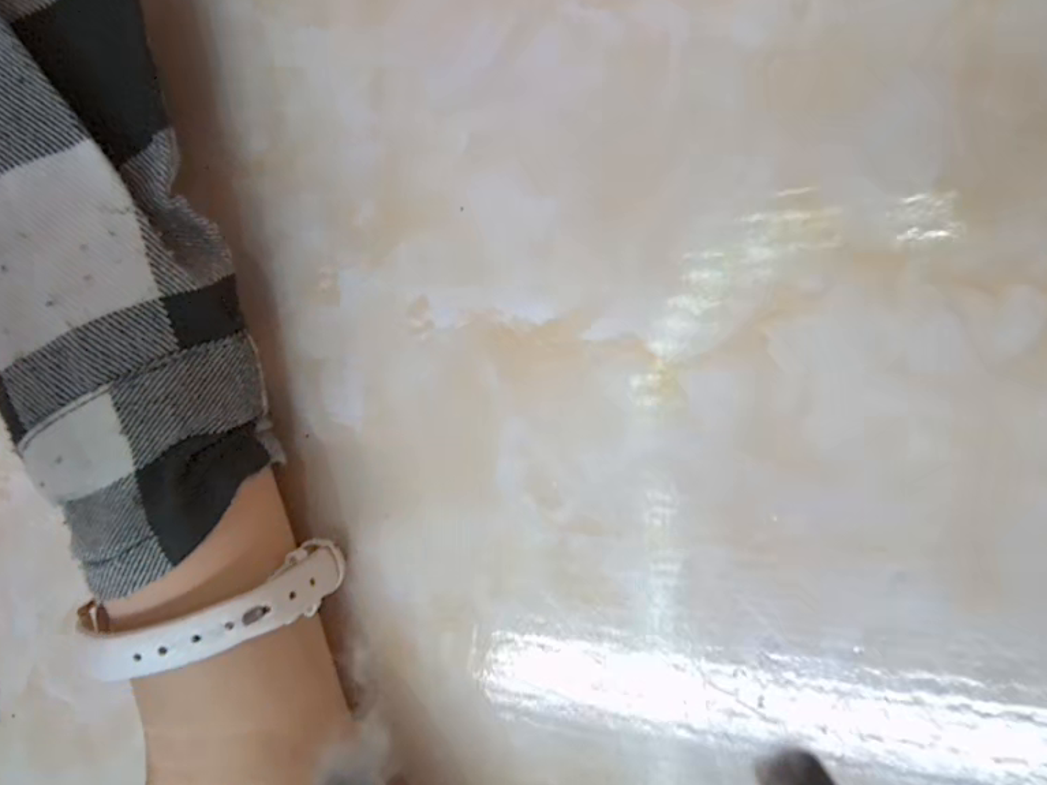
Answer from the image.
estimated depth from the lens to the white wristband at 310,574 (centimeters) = 22.2
